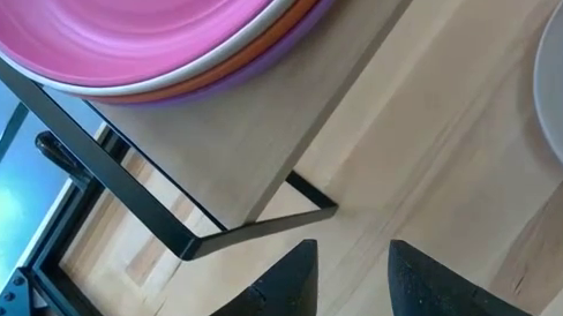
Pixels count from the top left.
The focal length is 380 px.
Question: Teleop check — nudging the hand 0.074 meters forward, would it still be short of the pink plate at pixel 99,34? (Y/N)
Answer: N.

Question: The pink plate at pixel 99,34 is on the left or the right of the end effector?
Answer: Left.

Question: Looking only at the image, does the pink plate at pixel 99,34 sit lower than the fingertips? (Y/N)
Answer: N.

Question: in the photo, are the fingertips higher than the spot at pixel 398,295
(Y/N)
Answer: Y.

